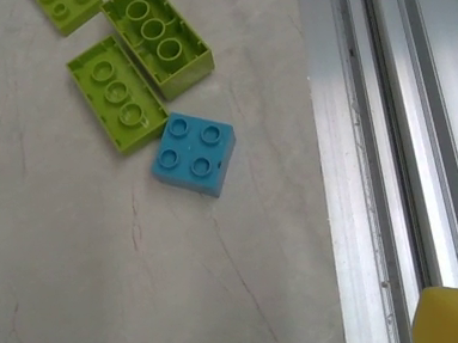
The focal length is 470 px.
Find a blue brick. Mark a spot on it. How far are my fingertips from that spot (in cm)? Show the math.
Where the fingertips would meet: pixel (180, 315), depth ≈ 9.3 cm
Blue brick: pixel (195, 154), depth ≈ 22.0 cm
Forward = object depth − fingertip depth = 22.0 − 9.3 = 12.7 cm
Right of the fingertips ≈ 0.8 cm
Down from the fingertips ≈ -2.7 cm
Distance = √(forward² + right² + down²) = √(12.7² + 0.8² + (-2.7)²) = 13.0 cm
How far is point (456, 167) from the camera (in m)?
0.215
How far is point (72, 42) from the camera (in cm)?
28.0
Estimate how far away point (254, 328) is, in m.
0.207
